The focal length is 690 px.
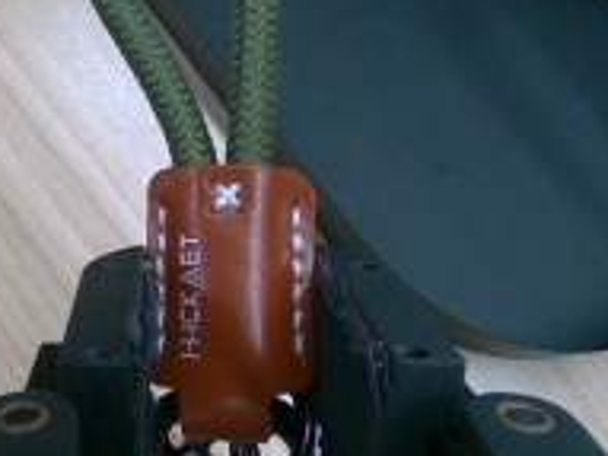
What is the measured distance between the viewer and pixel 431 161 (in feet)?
0.875

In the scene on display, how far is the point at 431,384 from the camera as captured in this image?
0.076 metres

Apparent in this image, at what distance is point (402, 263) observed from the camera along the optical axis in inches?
10.01

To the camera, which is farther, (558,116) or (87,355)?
(558,116)

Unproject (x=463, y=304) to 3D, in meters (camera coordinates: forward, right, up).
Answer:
(0.253, 0.053, -0.027)

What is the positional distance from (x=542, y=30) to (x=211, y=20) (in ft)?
0.413

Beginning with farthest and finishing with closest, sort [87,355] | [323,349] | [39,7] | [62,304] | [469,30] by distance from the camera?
[469,30], [39,7], [62,304], [323,349], [87,355]

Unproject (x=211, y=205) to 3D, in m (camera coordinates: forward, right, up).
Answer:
(0.092, -0.013, 0.003)

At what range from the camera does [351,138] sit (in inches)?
10.42

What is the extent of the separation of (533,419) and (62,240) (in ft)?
0.647

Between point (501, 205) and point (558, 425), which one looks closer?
point (558, 425)

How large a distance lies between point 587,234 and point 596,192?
16 mm

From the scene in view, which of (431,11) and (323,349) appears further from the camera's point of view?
(431,11)

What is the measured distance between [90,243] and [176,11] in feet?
0.303

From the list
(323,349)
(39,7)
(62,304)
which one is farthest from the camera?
(39,7)

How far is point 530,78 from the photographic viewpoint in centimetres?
28.2

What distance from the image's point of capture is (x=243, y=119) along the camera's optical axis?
0.097 meters

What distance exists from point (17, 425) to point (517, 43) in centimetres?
26.1

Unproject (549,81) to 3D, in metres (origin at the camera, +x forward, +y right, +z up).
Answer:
(0.282, 0.089, 0.054)

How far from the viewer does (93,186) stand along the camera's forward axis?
245 millimetres

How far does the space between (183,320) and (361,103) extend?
19.2cm

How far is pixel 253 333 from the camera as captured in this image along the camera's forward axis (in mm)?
90

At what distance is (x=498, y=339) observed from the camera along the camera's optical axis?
22.7cm
